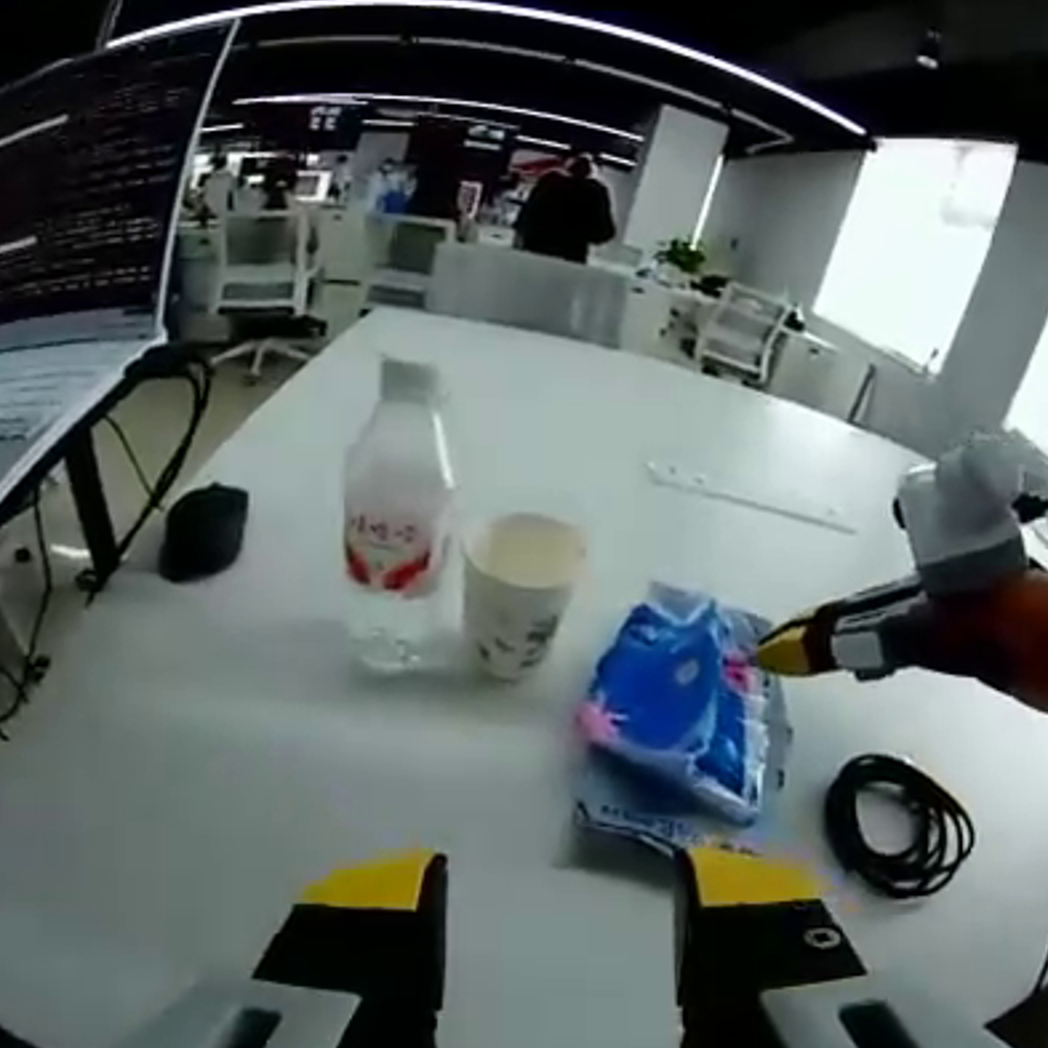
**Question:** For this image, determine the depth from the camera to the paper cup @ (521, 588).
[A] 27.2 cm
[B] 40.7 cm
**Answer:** [A] 27.2 cm

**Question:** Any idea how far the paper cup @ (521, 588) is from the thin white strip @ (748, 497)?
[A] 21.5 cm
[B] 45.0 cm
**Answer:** [B] 45.0 cm

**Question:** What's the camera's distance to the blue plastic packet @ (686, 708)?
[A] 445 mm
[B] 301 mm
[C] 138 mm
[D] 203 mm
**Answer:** [B] 301 mm

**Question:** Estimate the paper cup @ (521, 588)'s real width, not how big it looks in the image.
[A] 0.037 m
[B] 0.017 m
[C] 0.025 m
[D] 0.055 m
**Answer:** [D] 0.055 m

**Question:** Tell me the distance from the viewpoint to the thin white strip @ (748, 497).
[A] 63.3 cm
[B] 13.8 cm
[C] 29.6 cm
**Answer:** [A] 63.3 cm

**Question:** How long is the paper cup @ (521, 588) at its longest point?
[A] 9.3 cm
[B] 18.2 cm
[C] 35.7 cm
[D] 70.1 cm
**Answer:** [A] 9.3 cm

